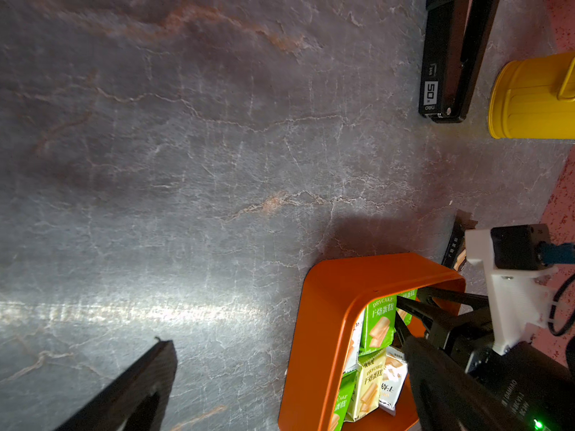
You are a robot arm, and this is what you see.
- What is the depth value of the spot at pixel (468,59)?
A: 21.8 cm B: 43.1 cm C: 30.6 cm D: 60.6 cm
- A: 21.8 cm
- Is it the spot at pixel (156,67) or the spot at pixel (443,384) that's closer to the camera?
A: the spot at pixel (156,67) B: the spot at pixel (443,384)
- B: the spot at pixel (443,384)
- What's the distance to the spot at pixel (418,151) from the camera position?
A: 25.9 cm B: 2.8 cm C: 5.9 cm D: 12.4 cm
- A: 25.9 cm
